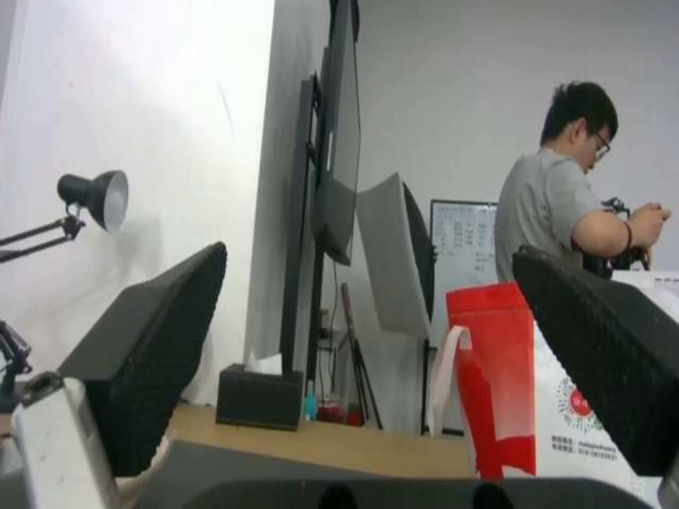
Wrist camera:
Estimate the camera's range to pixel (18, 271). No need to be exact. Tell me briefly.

It's 104 centimetres away.

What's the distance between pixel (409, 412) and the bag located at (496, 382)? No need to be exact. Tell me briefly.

I get 287 centimetres.

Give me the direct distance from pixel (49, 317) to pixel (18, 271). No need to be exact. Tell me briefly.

roughly 15 centimetres

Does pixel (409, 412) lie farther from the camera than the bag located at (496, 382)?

Yes.

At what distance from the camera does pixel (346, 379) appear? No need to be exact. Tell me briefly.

Depth: 314 centimetres.

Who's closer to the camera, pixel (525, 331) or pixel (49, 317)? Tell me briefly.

That's pixel (525, 331).

